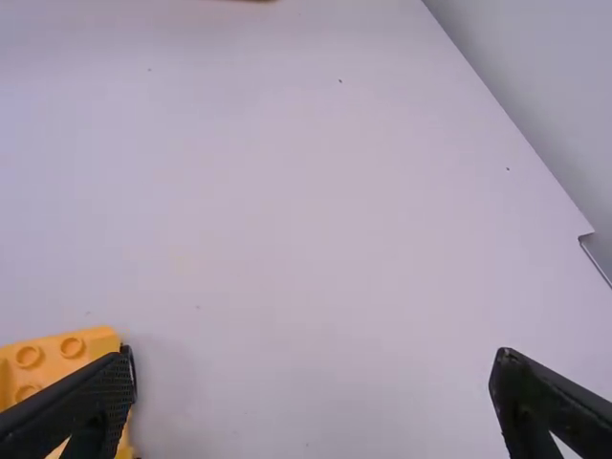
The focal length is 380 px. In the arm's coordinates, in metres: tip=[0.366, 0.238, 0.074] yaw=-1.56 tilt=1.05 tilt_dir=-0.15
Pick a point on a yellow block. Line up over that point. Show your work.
Yellow block: at (32, 363)
Where the gripper would land: (251, 423)
Error right in the picture ~ -0.094 m
Error up in the picture ~ 0.016 m
Picture right, in the arm's axes = (cos(yaw), sin(yaw)) = (cos(-1.56), sin(-1.56)) = (0.011, -1.000)
Picture up, in the arm's axes = (-sin(yaw), cos(yaw)) = (1.000, 0.011)
Move = error right * picture right + error up * picture up = -0.094 * (0.011, -1.000) + 0.016 * (1.000, 0.011) = (0.015, 0.094) m
New position = tip + move = (0.366, 0.238) + (0.015, 0.094) = (0.381, 0.332) m
Distance to move = sqrt(0.015**2 + 0.094**2) = 0.095 m
Lined up before the move (within 0.02 m)? 0.095 >= 0.02, so no
